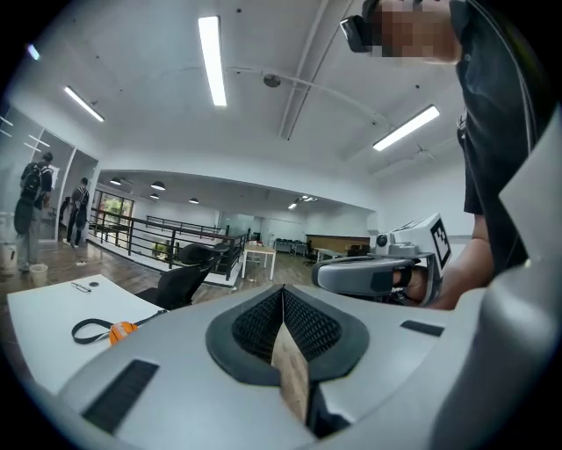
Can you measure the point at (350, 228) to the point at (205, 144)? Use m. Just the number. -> 4.98
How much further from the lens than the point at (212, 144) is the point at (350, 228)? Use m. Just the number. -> 1.75
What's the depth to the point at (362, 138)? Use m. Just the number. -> 2.30
